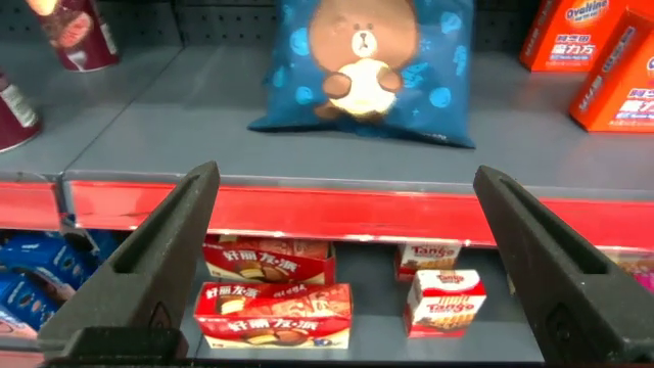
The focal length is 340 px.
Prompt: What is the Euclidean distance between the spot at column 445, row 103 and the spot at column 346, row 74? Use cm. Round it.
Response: Estimated: 8 centimetres.

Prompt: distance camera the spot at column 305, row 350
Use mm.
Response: Roughly 570 millimetres from the viewpoint.

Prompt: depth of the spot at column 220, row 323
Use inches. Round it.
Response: Maybe 21 inches.

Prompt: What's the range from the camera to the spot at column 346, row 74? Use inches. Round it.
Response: 10 inches.

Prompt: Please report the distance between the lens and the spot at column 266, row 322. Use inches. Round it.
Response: Maybe 20 inches.

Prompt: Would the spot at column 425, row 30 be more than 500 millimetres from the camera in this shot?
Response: No

